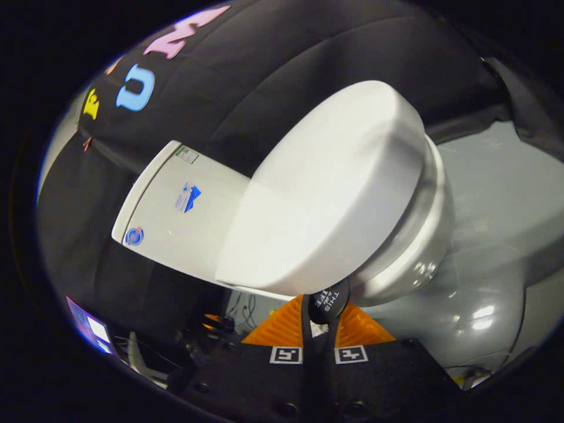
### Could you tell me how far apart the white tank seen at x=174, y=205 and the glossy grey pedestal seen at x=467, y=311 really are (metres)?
About 0.697 m apart.

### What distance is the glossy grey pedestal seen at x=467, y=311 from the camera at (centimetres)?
Looks like 16.7 cm.

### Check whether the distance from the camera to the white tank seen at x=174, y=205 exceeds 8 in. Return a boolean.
true

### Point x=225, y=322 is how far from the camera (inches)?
The depth is 42.3 in.

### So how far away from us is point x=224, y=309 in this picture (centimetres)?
Roughly 121.3 cm from the viewpoint.

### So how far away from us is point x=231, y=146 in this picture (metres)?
Point x=231, y=146 sits about 0.778 m away.

